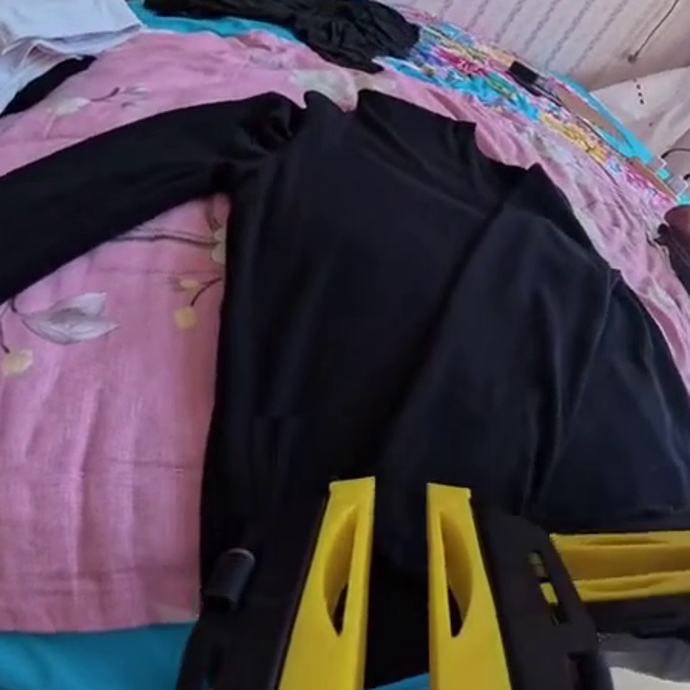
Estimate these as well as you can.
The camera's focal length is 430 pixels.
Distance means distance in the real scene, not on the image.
- distance the point at (x=264, y=355) to the point at (x=136, y=258): 0.116 m
- proximity winner the point at (x=676, y=181) vs the point at (x=148, y=207): the point at (x=148, y=207)
- dist the point at (x=676, y=181) to the point at (x=443, y=136): 1.029 m
- the point at (x=148, y=207) ↔ the point at (x=107, y=573) distance: 0.234 m
- distance camera to the point at (x=107, y=573): 0.169 m
- the point at (x=264, y=355) camera depth: 0.253 m
- nearer of the point at (x=136, y=258) and the point at (x=443, y=136): the point at (x=136, y=258)
- camera depth of the point at (x=689, y=471): 0.310 m
